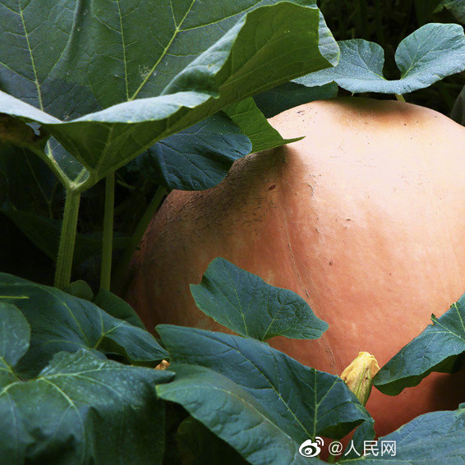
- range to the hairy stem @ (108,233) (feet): 5.1
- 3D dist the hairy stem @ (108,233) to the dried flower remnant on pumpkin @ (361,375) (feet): 1.4
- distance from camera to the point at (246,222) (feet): 5.3
